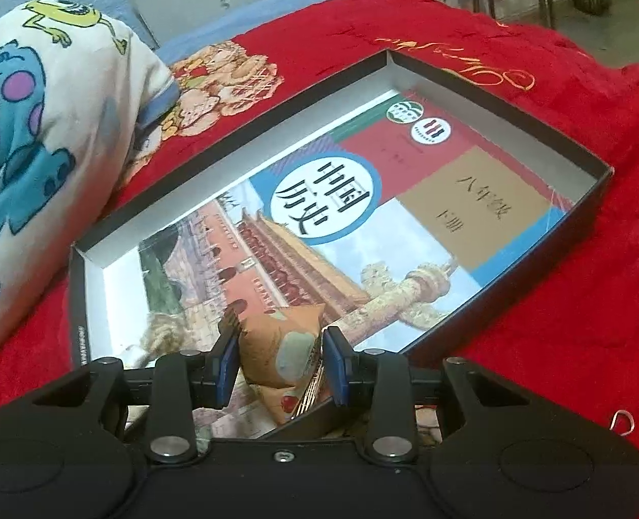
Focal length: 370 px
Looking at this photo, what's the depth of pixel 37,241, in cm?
about 27.0 cm
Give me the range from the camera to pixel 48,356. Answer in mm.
about 253 mm
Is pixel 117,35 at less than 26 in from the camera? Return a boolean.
true
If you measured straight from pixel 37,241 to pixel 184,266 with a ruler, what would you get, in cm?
about 15.7 cm
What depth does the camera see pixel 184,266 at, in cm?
about 25.6 cm
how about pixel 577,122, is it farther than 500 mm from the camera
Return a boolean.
false
